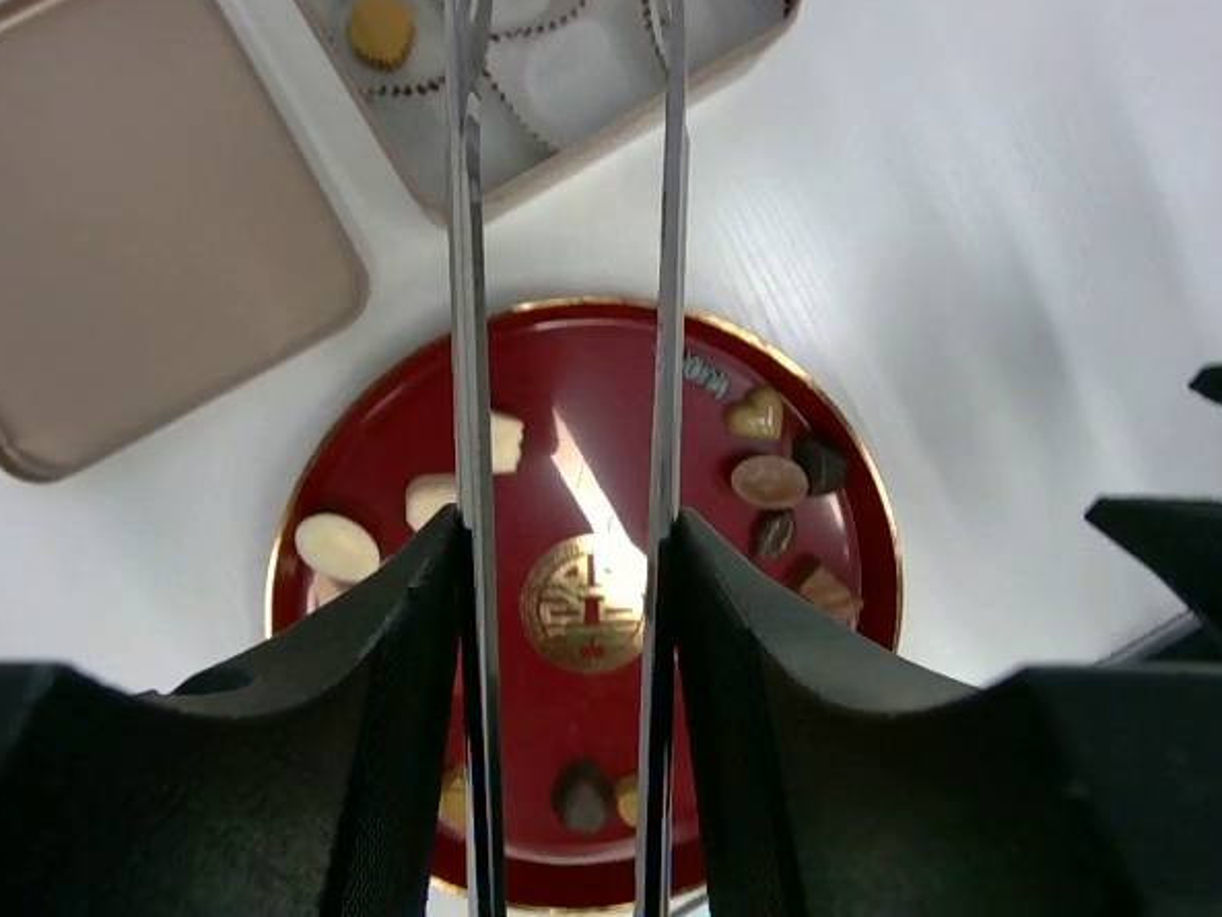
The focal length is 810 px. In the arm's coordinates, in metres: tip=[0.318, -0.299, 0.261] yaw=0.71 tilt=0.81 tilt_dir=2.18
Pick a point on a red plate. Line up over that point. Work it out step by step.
Red plate: at (571, 359)
Spot straight below the gripper: (521, 431)
Error right in the picture: about 0.024 m
Error up in the picture: about 0.033 m
Picture right, in the arm's axes = (cos(yaw), sin(yaw)) = (cos(0.71), sin(0.71)) = (0.758, 0.652)
Picture up, in the arm's axes = (-sin(yaw), cos(yaw)) = (-0.652, 0.758)
Move = error right * picture right + error up * picture up = 0.024 * (0.758, 0.652) + 0.033 * (-0.652, 0.758) = (-0.003, 0.041) m
Goal = tip + move = (0.318, -0.299) + (-0.003, 0.041) = (0.315, -0.258) m
Distance to move = sqrt((-0.003)^2 + 0.041^2) = 0.041 m
Lined up to begin with (within 0.02 m)? 0.041 >= 0.02, so no
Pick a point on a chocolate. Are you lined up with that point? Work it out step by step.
Chocolate: at (823, 462)
Spot straight below the gripper: (521, 431)
Error right in the picture: about 0.142 m
Error up in the picture: about -0.016 m
Picture right, in the arm's axes = (cos(yaw), sin(yaw)) = (cos(0.71), sin(0.71)) = (0.758, 0.652)
Picture up, in the arm's axes = (-sin(yaw), cos(yaw)) = (-0.652, 0.758)
Move = error right * picture right + error up * picture up = 0.142 * (0.758, 0.652) + (-0.016) * (-0.652, 0.758) = (0.118, 0.080) m
Goal = tip + move = (0.318, -0.299) + (0.118, 0.080) = (0.436, -0.219) m
Distance to move = sqrt(0.118^2 + 0.080^2) = 0.143 m
Lined up (within 0.02 m)? 0.143 >= 0.02, so no
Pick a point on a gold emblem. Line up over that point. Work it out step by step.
Gold emblem: at (580, 602)
Spot straight below the gripper: (521, 431)
Error right in the picture: about 0.029 m
Error up in the picture: about -0.087 m
Picture right, in the arm's axes = (cos(yaw), sin(yaw)) = (cos(0.71), sin(0.71)) = (0.758, 0.652)
Picture up, in the arm's axes = (-sin(yaw), cos(yaw)) = (-0.652, 0.758)
Move = error right * picture right + error up * picture up = 0.029 * (0.758, 0.652) + (-0.087) * (-0.652, 0.758) = (0.079, -0.047) m
Goal = tip + move = (0.318, -0.299) + (0.079, -0.047) = (0.397, -0.346) m
Distance to move = sqrt(0.079^2 + (-0.047)^2) = 0.092 m
Lined up to begin with (within 0.02 m)? 0.092 >= 0.02, so no
